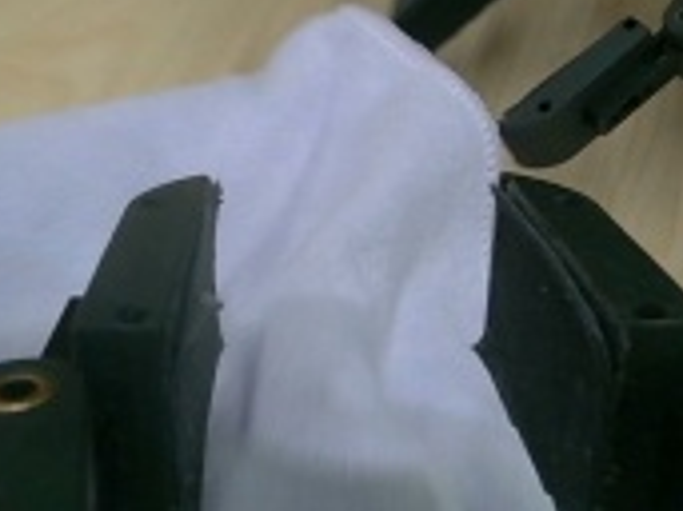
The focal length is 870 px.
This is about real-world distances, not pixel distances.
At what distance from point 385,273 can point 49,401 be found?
12.9 centimetres

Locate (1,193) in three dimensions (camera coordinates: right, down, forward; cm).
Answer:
(-7.6, -1.4, 18.8)

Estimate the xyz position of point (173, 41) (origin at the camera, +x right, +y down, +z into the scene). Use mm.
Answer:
(-49, -63, 248)

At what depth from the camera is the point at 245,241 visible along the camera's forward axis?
192 millimetres

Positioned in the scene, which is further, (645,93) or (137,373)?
(645,93)

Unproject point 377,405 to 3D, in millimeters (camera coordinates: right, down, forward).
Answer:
(7, 30, 177)

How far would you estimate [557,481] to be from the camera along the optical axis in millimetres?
88

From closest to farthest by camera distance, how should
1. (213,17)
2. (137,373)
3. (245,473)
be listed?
1. (137,373)
2. (245,473)
3. (213,17)

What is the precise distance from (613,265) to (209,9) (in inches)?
8.01

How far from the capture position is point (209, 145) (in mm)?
208

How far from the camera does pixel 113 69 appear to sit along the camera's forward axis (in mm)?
236

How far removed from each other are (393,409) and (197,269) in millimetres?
99

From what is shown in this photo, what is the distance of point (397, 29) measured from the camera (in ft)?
0.767

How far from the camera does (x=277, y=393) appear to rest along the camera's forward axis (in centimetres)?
17.1

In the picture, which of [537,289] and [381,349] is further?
[381,349]

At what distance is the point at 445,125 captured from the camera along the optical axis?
0.212 meters

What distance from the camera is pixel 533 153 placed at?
21.0 centimetres

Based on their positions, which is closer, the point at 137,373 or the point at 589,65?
the point at 137,373

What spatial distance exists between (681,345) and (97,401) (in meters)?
0.049

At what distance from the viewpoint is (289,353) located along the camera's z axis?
6.93 inches

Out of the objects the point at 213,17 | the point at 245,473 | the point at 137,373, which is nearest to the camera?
the point at 137,373

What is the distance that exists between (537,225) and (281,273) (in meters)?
0.099

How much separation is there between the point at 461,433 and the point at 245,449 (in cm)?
4.4
